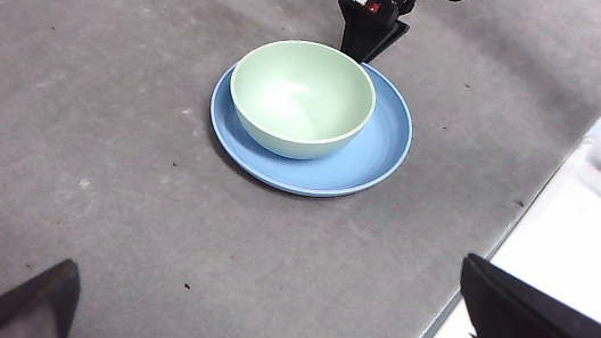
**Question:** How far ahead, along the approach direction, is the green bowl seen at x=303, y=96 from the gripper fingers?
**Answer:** 417 millimeters forward.

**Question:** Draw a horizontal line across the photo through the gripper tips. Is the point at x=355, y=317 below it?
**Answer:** Yes.

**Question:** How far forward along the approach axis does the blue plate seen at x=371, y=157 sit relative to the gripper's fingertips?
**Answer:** I'd say 364 millimeters.

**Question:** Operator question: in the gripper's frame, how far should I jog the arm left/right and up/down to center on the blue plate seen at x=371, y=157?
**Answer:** You'd move 95 millimeters to the right and 115 millimeters down.

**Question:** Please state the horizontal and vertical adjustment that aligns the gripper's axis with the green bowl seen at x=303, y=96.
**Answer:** To line the gripper up with the green bowl seen at x=303, y=96 in its own frame, it should move 31 millimeters to the right and 67 millimeters down.

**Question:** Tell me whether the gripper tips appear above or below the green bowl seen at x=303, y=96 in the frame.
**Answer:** The gripper tips appear below the green bowl seen at x=303, y=96 in the frame.

